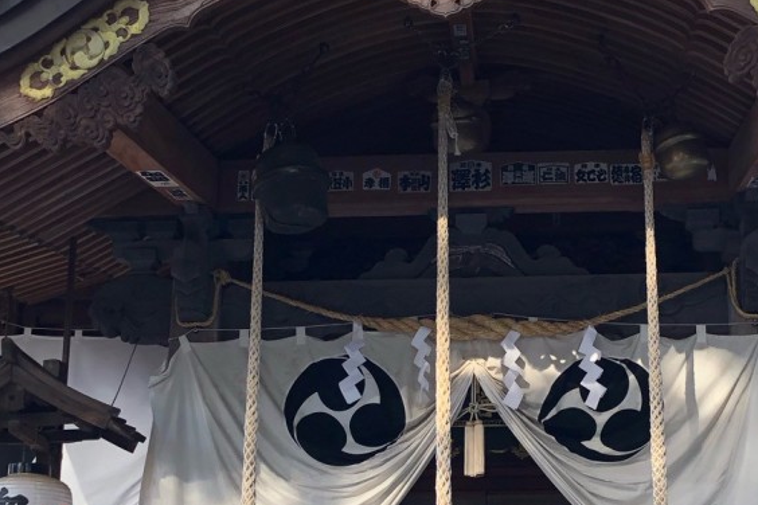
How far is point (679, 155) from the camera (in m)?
7.680
